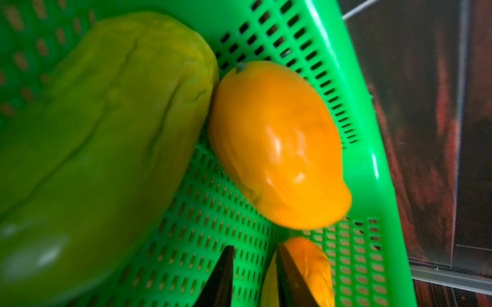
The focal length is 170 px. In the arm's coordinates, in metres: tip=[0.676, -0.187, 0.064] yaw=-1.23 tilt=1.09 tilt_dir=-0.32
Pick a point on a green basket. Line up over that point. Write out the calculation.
Green basket: at (294, 33)
Going straight down, the gripper lands at: (210, 245)
Gap right in the picture ≈ -0.009 m (measured in the arm's xy plane; from this camera angle, the point appears right of the landing spot)
Gap up in the picture ≈ 0.112 m
Picture right, in the arm's axes = (cos(yaw), sin(yaw)) = (cos(-1.23), sin(-1.23)) = (0.334, -0.942)
Picture up, in the arm's axes = (-sin(yaw), cos(yaw)) = (0.942, 0.334)
Move = gap right * picture right + gap up * picture up = -0.009 * (0.334, -0.942) + 0.112 * (0.942, 0.334) = (0.102, 0.046) m
Target = tip + move = (0.676, -0.187) + (0.102, 0.046) = (0.778, -0.141) m
Length of the move = sqrt(0.102^2 + 0.046^2) = 0.112 m
Lined up before the move (within 0.02 m)? 0.112 >= 0.02, so no
